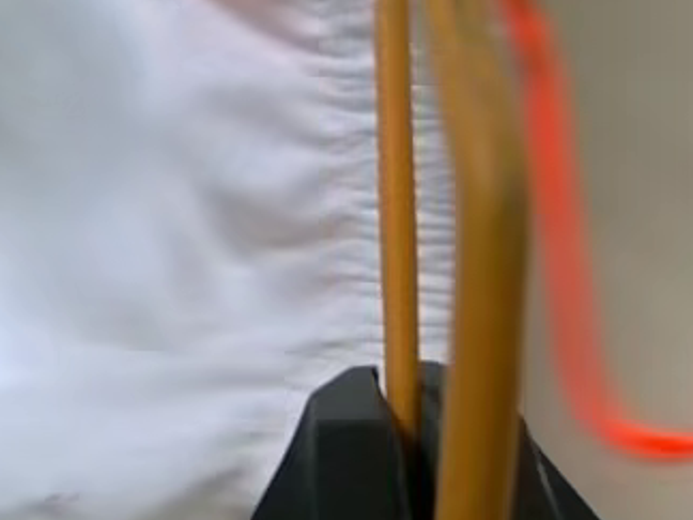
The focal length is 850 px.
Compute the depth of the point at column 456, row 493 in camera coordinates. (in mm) about 59 mm
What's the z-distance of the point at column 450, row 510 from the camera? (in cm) about 6.0 cm
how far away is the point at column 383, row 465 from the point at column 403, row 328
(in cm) about 1.9 cm
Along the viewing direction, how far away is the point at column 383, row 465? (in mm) about 68 mm
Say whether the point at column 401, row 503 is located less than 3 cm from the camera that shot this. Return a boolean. false
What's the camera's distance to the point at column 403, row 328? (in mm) about 84 mm
